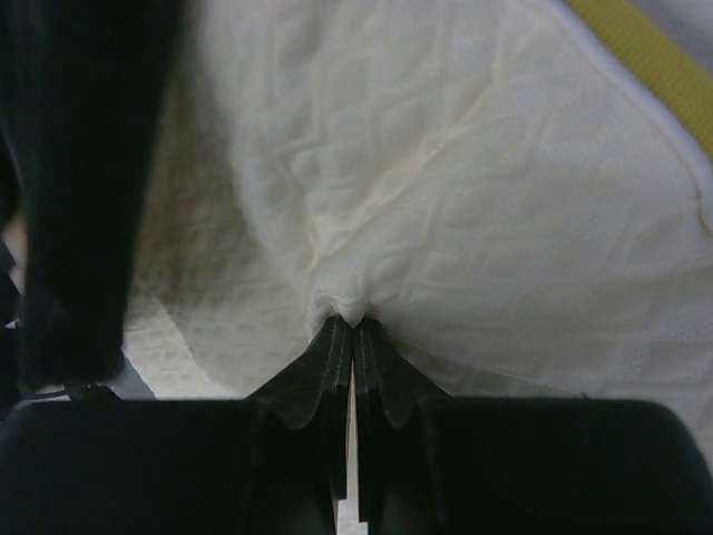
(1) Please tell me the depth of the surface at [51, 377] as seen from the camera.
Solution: The range from the camera to the surface at [51, 377] is 15.8 centimetres.
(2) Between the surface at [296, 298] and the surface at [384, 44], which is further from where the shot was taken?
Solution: Of the surface at [384, 44] and the surface at [296, 298], the more remote from the camera is the surface at [296, 298].
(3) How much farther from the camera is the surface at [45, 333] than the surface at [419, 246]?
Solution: From the viewpoint, the surface at [45, 333] is farther than the surface at [419, 246] by approximately 2.4 centimetres.
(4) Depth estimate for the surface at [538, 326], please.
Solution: The estimated depth of the surface at [538, 326] from the camera is 13.1 centimetres.
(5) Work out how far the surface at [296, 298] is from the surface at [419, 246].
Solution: Straight-line distance, the surface at [296, 298] to the surface at [419, 246]: 6.8 centimetres.
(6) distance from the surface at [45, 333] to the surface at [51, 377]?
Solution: In the real scene, the surface at [45, 333] and the surface at [51, 377] are separated by 1.6 centimetres, point to point.
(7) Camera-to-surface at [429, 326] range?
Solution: From the lens, the surface at [429, 326] is about 14.4 centimetres away.
